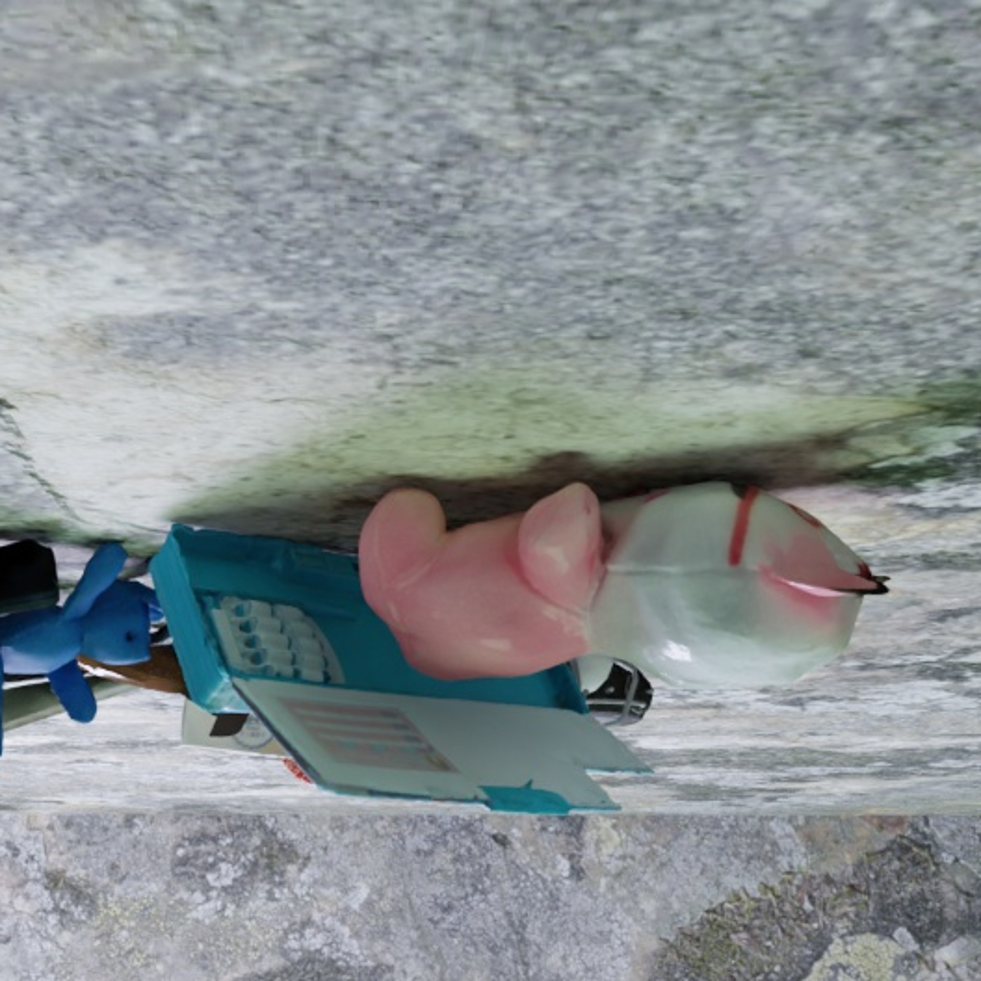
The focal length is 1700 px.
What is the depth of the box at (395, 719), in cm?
79.9
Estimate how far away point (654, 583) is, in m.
0.678
